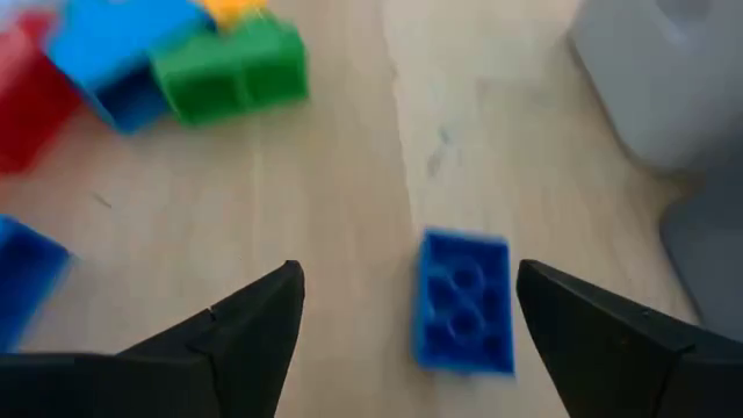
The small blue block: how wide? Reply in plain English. Measured across, the small blue block comes to 1.3 inches.
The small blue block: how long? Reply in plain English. Taking its longest dimension, the small blue block measures about 1.9 inches.
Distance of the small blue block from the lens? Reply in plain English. The small blue block lies at roughly 5.1 inches from the camera.
